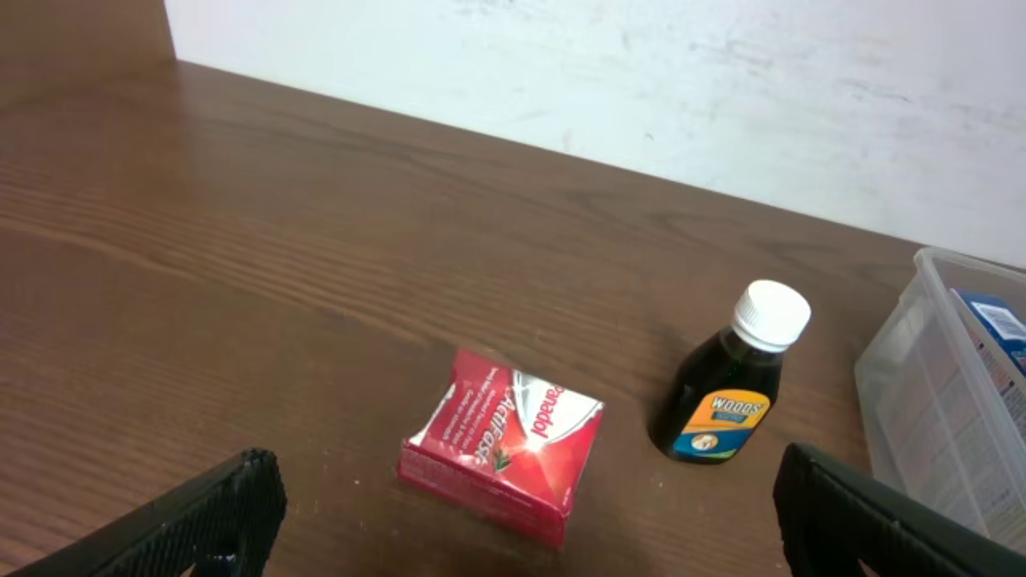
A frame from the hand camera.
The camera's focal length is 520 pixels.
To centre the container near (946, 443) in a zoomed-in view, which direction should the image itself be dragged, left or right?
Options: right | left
left
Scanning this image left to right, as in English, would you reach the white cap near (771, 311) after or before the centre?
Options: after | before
after
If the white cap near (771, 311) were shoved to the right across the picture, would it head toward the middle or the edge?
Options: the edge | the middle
the edge
